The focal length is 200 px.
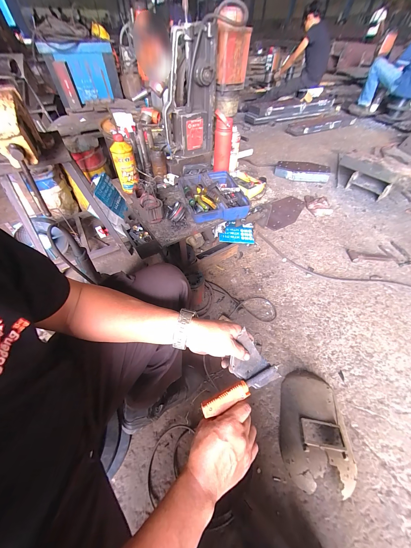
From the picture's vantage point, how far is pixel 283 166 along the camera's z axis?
1.717m

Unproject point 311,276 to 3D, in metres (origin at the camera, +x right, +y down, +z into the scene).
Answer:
(0.543, 0.011, 1.024)

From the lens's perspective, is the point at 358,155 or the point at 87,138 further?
the point at 358,155

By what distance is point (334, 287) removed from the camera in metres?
0.987

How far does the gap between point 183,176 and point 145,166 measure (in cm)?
25.5

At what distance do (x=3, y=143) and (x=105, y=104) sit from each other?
4.119ft

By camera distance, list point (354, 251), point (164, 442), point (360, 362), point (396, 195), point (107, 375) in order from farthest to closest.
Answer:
point (396, 195) → point (354, 251) → point (360, 362) → point (164, 442) → point (107, 375)

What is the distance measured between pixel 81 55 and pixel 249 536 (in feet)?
9.970

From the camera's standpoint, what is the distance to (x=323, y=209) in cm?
137.7

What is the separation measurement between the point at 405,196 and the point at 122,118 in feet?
6.852

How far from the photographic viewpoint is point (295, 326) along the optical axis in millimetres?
859

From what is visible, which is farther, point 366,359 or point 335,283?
point 335,283

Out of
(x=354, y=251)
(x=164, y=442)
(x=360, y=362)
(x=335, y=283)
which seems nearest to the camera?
(x=164, y=442)

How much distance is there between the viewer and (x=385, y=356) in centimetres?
78.3

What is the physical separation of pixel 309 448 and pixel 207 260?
2.494 feet

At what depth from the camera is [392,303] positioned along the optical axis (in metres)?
0.940

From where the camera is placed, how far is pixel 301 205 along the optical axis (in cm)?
140.9

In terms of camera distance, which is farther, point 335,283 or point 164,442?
point 335,283

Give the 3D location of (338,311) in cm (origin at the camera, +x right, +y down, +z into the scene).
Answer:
(60.4, 17.2, 90.6)

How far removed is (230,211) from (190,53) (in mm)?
673

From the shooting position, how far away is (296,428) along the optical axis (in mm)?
606

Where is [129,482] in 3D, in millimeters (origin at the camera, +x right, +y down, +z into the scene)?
(-215, 589, 562)

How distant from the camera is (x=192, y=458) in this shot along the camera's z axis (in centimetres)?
29.9
